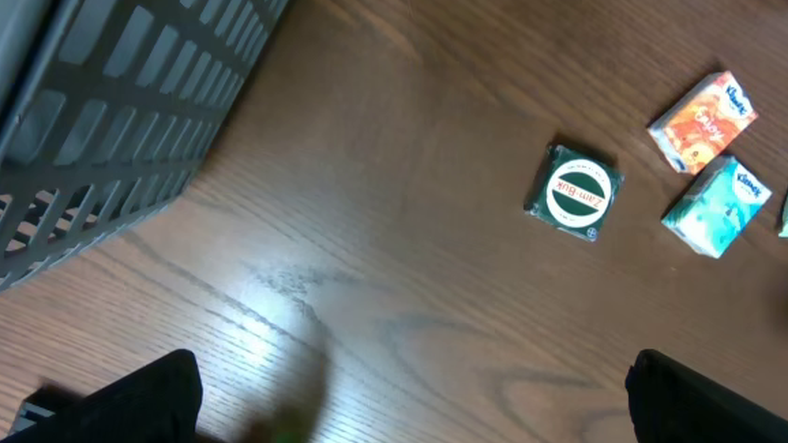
Q: Tell me how to nudge the arm so it's aiming right at the grey basket @ (x=149, y=48). Answer in inches.
A: 4.1 inches left / 2.2 inches up.
Q: Is the target, the round label @ (x=578, y=186), left or right of where the fingers are?
A: Right.
Q: How far must I push the gripper forward so the fingertips line up with the grey basket @ (x=149, y=48)? Answer in inches.
A: 4.5 inches.
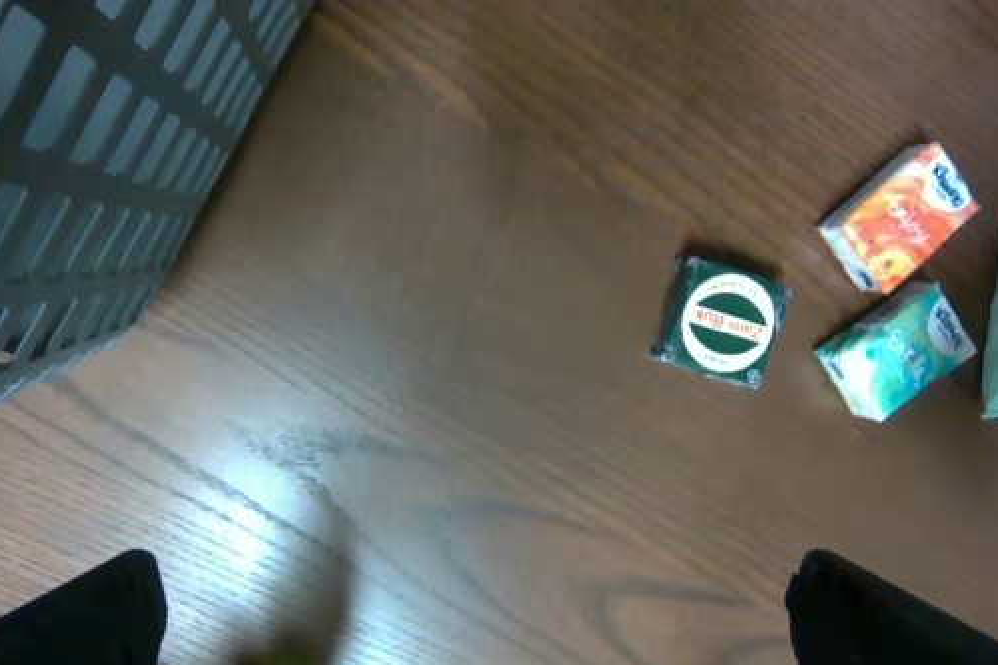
Q: Tell me how to nudge the arm so it's aiming right at the grey basket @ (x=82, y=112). Answer in inches.
A: 4.0 inches left / 2.2 inches up.
Q: How far must I push the gripper forward so the fingertips line up with the grey basket? Answer in inches.
A: 4.2 inches.
